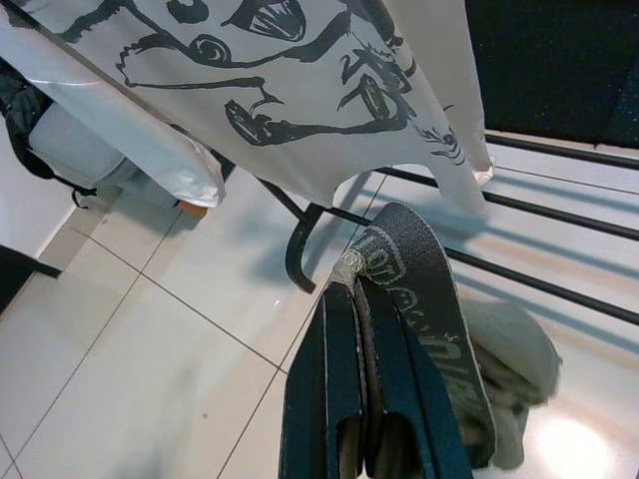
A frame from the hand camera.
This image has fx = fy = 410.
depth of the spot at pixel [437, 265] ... 110 millimetres
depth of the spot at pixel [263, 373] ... 843 millimetres
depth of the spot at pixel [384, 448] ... 71 millimetres
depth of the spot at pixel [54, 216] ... 1253 millimetres
